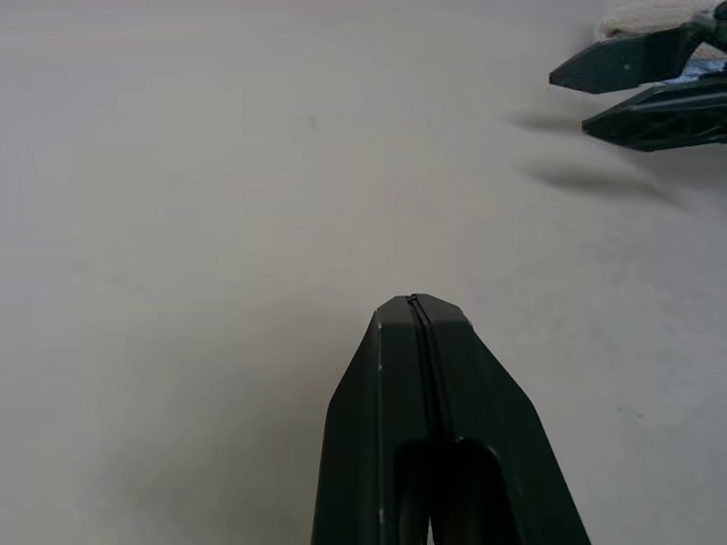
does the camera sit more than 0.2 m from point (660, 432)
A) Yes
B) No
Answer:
B
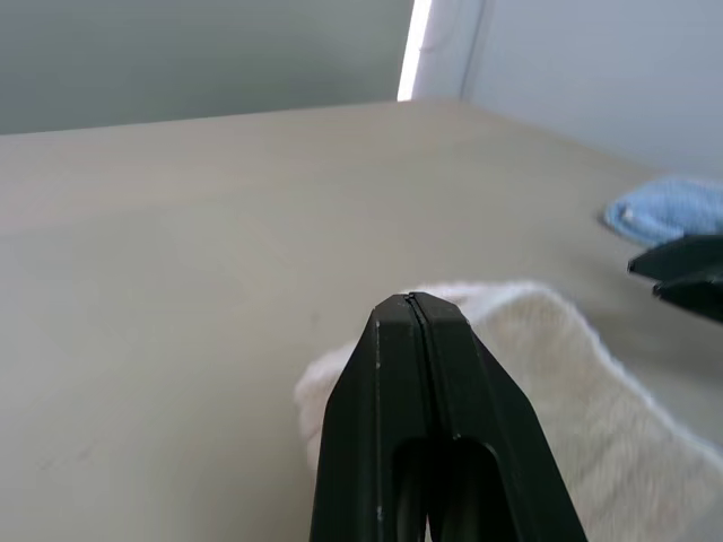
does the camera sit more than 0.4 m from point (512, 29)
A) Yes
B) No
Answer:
A
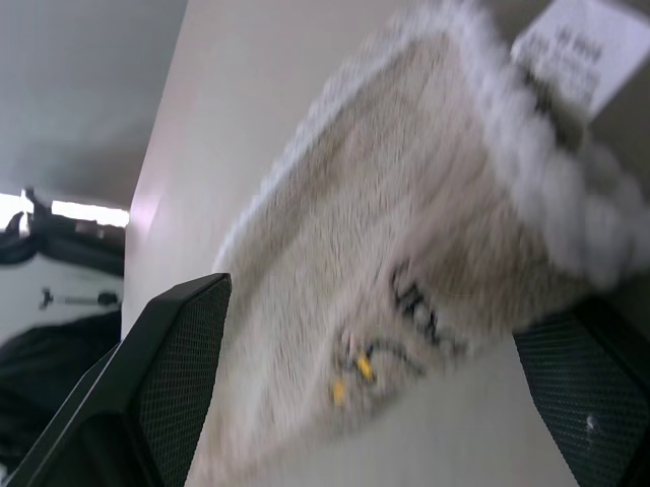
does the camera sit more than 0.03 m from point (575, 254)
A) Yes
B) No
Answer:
A
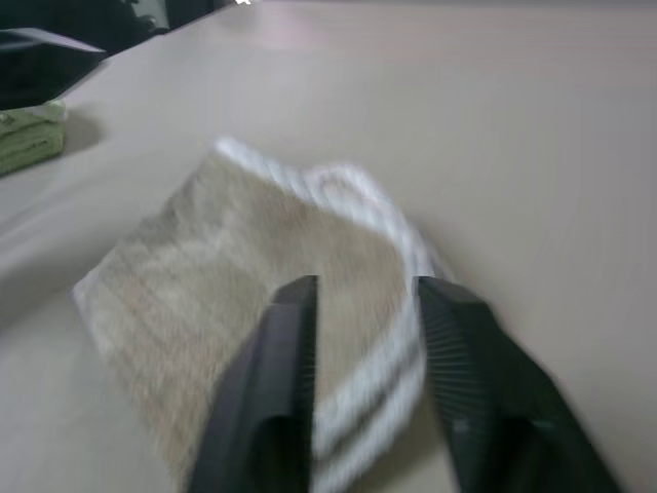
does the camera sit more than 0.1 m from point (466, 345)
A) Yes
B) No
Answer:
B
